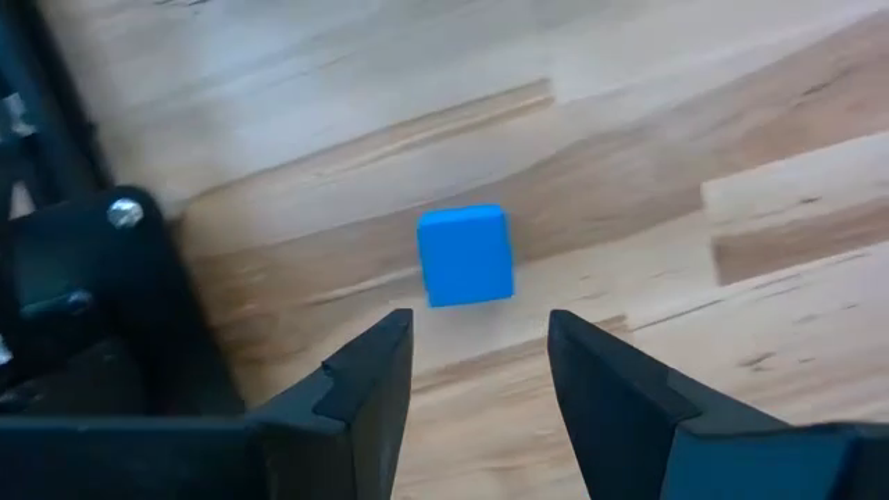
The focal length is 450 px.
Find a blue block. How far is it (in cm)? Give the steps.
Location: (461, 234)
Opposite edges: (459, 209), (471, 301)
Size in the image = √((471 − 459)² + (301 − 209)²) = 93 px
True size ≈ 3.2 cm
Distance = focal length × true size ÷ size in the image = 450 × 3.2 ÷ 93 = 15.5 cm
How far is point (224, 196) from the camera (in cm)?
17.9
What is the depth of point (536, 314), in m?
0.19
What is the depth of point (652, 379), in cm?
7.1
